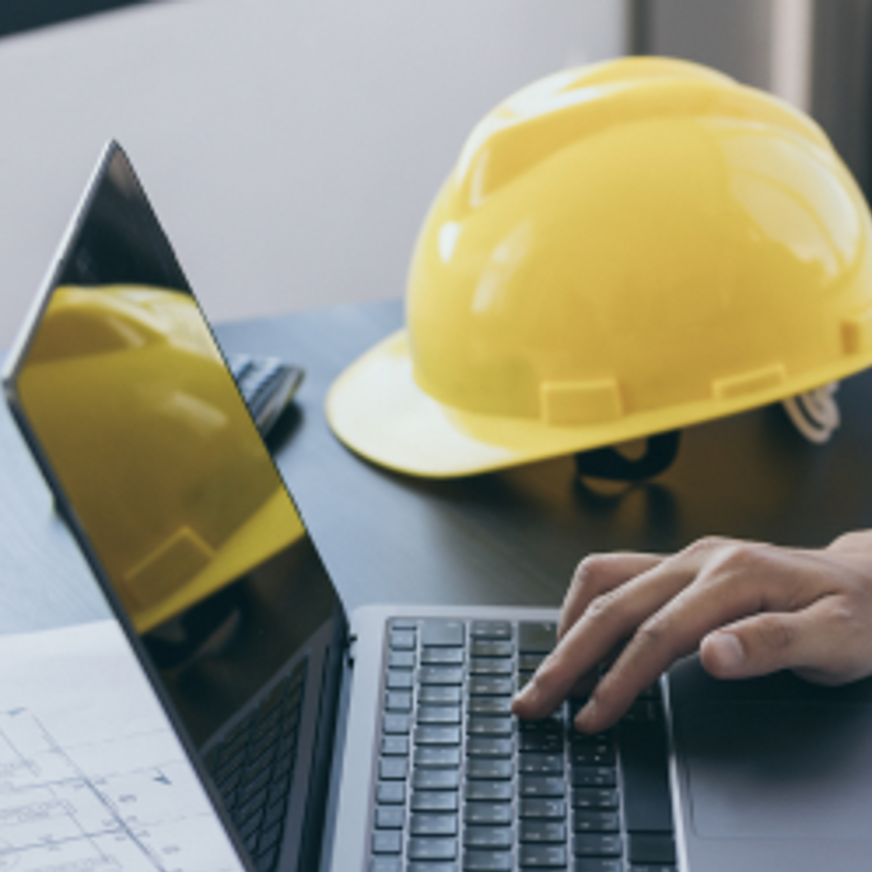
How far from the camera would you say the laptop keyboard seen at [513, 803] is? Measure in cm. Use a full sentence.
From the lens, the laptop keyboard seen at [513, 803] is about 90.5 cm away.

How far from the camera would you say the yellow hard hat seen at [621, 278] is? Measure in cm. Use a full sentence.
From the lens, the yellow hard hat seen at [621, 278] is about 117.3 cm away.

